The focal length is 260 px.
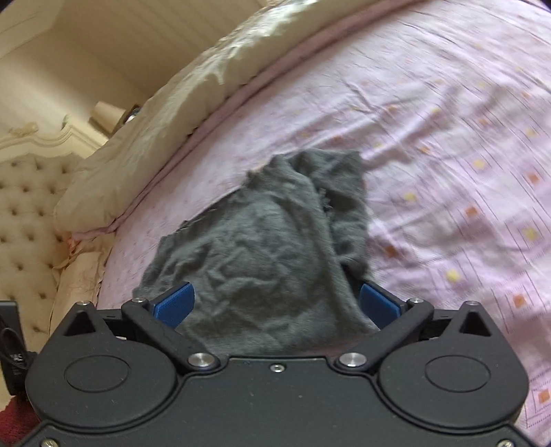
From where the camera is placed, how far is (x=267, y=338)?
0.740ft

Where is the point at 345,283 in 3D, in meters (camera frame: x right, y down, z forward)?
(0.053, 0.045, 0.200)

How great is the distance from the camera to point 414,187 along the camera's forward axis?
21.6 centimetres

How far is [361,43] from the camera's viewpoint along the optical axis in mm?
379

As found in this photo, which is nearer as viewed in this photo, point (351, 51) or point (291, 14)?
point (351, 51)

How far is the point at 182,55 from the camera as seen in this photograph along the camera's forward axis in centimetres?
167.6

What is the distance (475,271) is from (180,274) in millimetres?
355

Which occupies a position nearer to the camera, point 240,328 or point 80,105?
point 240,328

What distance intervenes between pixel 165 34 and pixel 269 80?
5.944 feet

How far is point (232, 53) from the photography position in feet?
1.717

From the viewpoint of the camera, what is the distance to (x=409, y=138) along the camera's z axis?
0.238m

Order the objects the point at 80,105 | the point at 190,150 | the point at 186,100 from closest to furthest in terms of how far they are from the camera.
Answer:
the point at 186,100
the point at 190,150
the point at 80,105

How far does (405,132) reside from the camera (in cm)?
24.5

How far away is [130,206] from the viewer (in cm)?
74.0

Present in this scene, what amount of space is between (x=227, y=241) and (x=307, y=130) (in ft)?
0.629

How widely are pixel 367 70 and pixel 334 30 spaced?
0.686 ft

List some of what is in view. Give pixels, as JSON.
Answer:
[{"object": "tufted cream headboard", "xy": [24, 213]}]

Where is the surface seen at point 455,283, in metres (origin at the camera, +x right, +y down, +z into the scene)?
(0.134, 0.043, 0.161)
